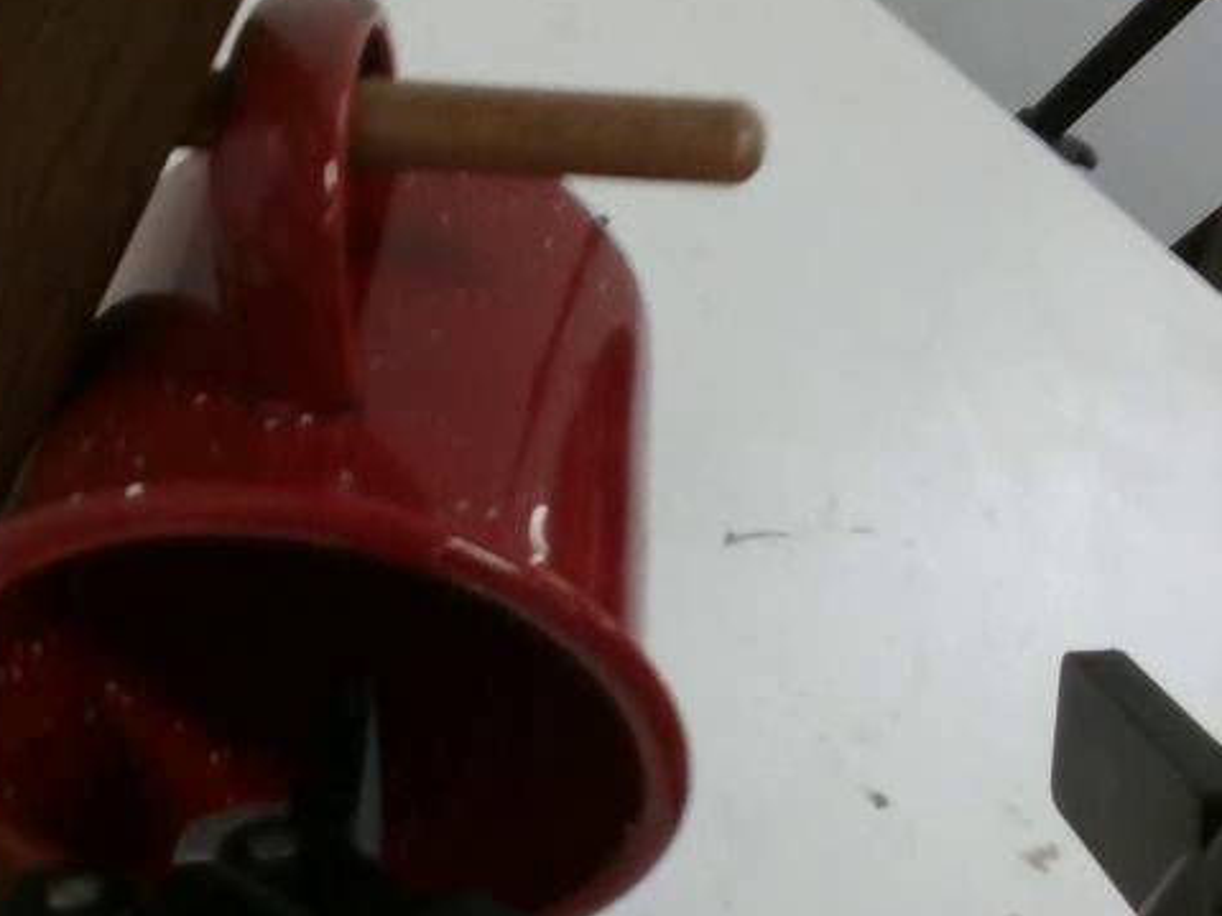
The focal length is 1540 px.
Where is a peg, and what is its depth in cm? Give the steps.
Location: (552, 131)
Endpoints: (354, 121), (766, 146)
Size in pixels = sqrt((766 - 354)^2 + (146 - 121)^2) = 413 px
Real size: about 4.4 cm
Depth = focal length * real size / size in pixels = 1540 * 4.4 / 413 = 16.4 cm
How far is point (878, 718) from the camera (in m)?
0.369
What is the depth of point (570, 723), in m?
0.212
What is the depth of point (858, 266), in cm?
47.3
